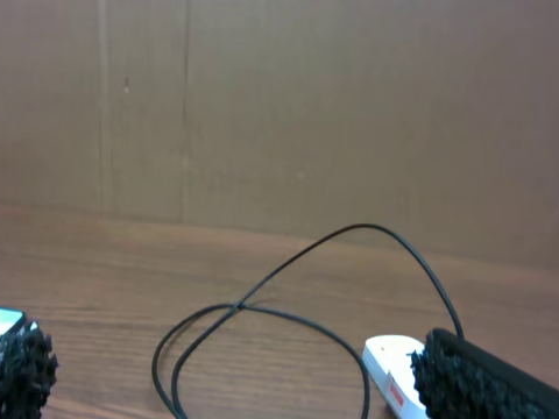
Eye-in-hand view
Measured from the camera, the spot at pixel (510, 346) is 17.9 inches away.
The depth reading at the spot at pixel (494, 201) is 24.6 inches.
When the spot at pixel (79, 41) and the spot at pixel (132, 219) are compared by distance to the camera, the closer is the spot at pixel (79, 41).
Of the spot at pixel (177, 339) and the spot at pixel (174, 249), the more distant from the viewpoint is the spot at pixel (174, 249).
